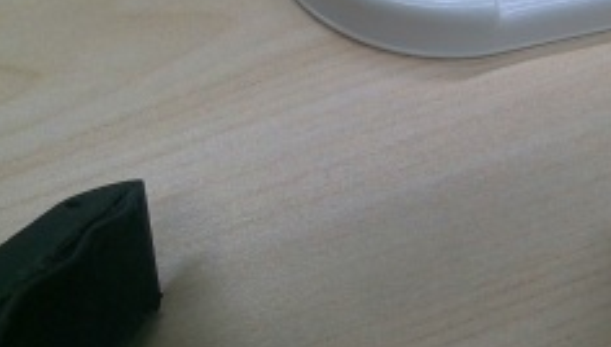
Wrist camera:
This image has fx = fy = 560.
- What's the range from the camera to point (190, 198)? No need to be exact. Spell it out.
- eleven centimetres
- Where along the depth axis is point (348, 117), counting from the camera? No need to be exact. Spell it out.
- eleven centimetres
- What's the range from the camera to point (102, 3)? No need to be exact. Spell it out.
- fourteen centimetres
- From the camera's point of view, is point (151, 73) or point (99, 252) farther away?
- point (151, 73)
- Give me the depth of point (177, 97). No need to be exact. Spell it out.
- twelve centimetres
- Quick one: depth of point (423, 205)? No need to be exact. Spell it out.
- ten centimetres
